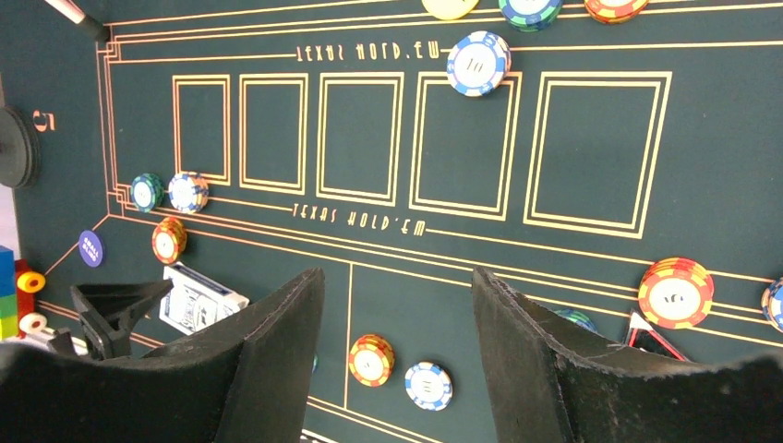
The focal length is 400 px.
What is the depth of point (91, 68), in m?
0.463
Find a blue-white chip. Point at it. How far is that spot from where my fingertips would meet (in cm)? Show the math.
Where the fingertips would meet: pixel (393, 298), depth ≈ 14.8 cm
Blue-white chip: pixel (427, 380), depth ≈ 33.5 cm
Ahead = object depth - fingertip depth = 33.5 - 14.8 = 18.7 cm
Right of the fingertips ≈ 2.6 cm
Down from the fingertips ≈ 10.3 cm
Total distance = √(ahead² + right² + down²) = √(18.7² + 2.6² + 10.3²) = 21.5 cm
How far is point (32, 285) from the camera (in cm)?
56.2
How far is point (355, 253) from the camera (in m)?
0.360
